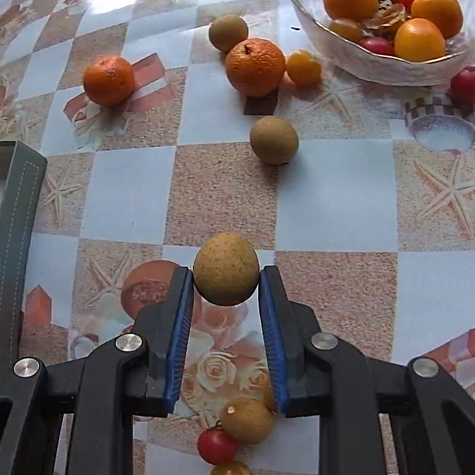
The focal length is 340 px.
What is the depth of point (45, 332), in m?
0.206
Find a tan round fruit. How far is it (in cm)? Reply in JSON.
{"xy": [224, 267], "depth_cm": 11.5}
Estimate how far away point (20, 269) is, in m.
0.219
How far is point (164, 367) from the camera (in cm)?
7.0
